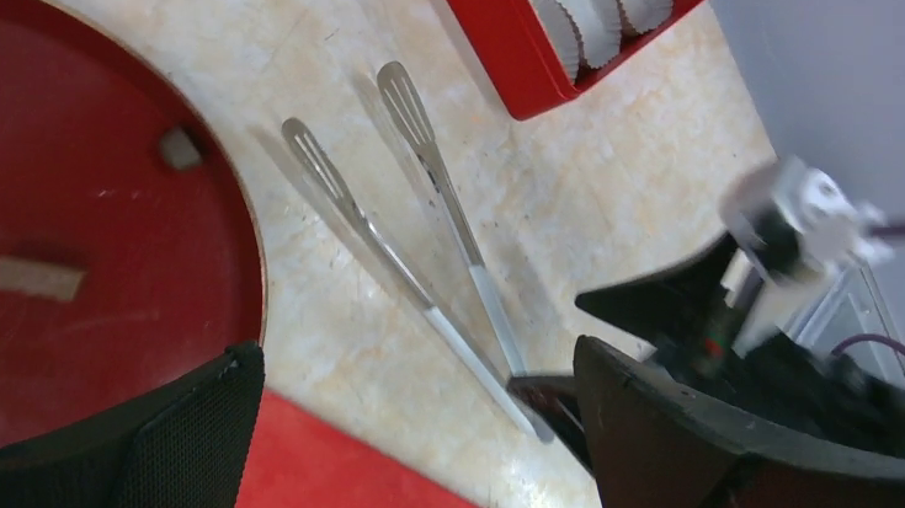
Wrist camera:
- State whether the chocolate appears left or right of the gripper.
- left
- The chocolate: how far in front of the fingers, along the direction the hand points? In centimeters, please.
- ~8.3 cm
